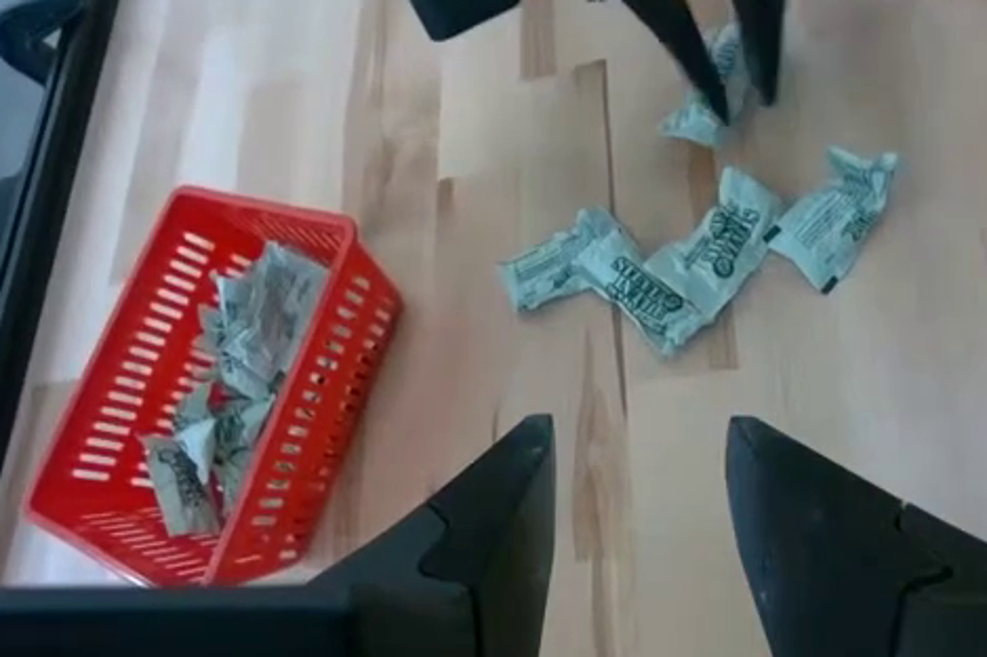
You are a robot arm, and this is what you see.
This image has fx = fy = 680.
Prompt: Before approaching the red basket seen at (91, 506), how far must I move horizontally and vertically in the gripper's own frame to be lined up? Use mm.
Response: 218 mm to the left, then 114 mm down

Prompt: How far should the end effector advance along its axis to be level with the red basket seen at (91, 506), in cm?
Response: 14.6 cm

